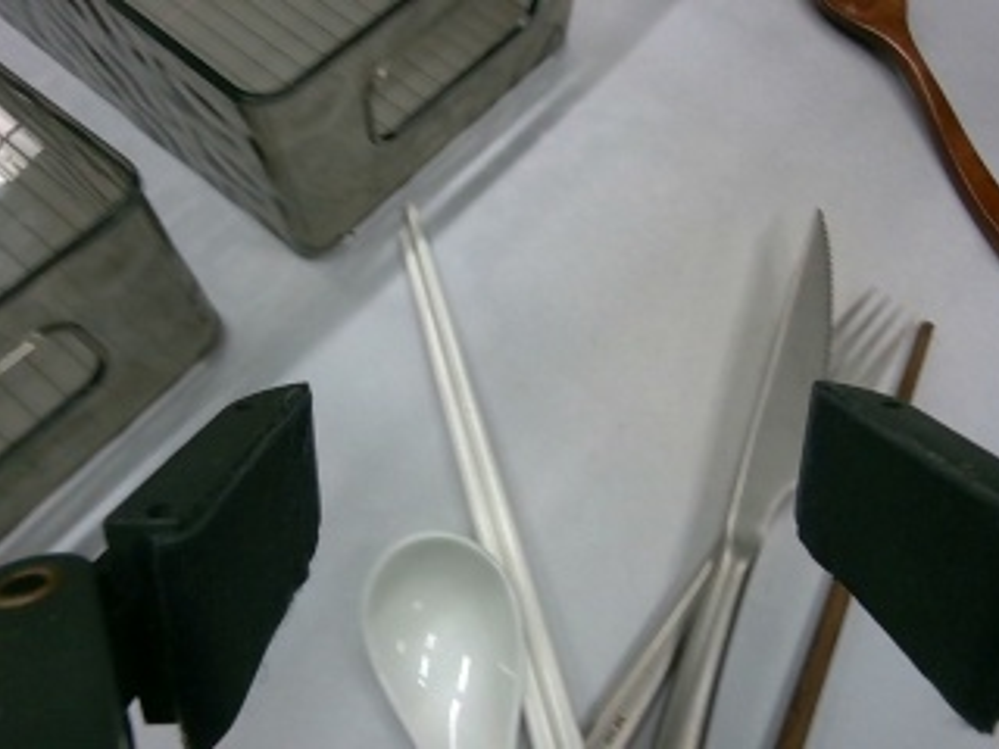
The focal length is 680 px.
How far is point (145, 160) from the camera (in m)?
0.25
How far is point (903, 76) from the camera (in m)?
0.28
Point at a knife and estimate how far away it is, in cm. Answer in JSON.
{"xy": [797, 357], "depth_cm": 21.8}
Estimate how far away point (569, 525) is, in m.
0.21
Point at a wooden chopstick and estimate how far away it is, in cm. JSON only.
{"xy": [800, 709], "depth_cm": 19.4}
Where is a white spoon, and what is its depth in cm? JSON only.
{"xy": [444, 635], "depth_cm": 19.5}
